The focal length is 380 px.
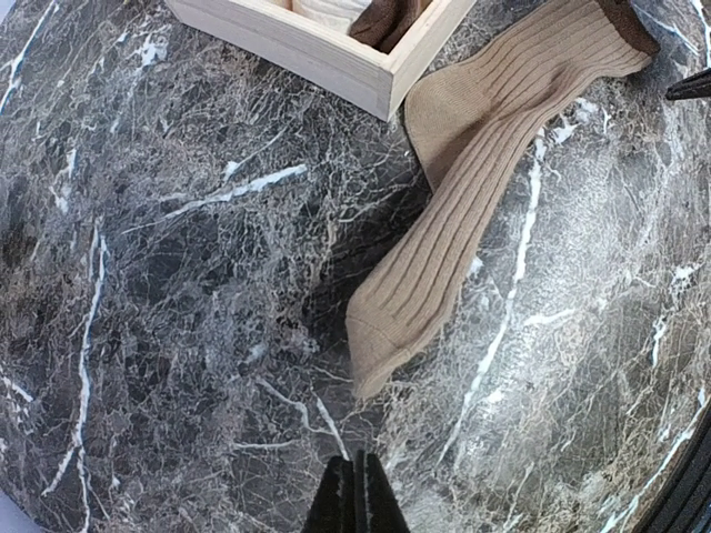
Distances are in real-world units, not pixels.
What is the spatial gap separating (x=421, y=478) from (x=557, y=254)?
0.144 metres

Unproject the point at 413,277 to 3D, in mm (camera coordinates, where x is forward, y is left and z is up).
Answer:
(158, -28, -4)

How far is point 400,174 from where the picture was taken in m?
0.191

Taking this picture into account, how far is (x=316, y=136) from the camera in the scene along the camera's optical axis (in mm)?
194

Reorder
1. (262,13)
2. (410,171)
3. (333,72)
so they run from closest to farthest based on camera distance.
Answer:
1. (262,13)
2. (333,72)
3. (410,171)

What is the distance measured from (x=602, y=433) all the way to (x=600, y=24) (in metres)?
0.268

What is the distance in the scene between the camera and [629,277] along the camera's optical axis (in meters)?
0.182

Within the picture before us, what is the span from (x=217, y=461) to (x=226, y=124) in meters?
0.194

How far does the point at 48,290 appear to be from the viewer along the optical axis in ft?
0.668

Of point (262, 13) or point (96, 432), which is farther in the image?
point (96, 432)

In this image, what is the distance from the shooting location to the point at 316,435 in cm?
19.1

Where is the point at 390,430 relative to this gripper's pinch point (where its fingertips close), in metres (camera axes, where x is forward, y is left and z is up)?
(0.097, -0.021, -0.032)

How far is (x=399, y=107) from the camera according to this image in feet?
0.629

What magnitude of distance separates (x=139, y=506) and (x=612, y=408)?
312 millimetres

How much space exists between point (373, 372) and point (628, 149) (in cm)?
20.2

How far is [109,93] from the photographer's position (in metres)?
0.203

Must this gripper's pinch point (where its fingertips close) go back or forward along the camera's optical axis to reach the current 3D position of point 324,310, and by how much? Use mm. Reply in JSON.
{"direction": "forward", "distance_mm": 100}

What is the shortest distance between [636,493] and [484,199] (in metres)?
0.233

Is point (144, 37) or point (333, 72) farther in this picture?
point (144, 37)

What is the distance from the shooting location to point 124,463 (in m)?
0.198

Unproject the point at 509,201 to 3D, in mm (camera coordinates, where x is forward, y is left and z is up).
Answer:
(187, -86, 35)

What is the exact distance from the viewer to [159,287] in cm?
19.8

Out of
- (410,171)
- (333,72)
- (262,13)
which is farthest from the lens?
(410,171)

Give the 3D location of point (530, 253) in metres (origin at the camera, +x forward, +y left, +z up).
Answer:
(0.186, -0.098, 0.008)

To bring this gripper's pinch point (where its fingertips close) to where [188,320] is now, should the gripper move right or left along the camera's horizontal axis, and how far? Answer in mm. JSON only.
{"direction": "left", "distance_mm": 89}

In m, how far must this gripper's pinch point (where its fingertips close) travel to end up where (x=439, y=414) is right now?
0.109
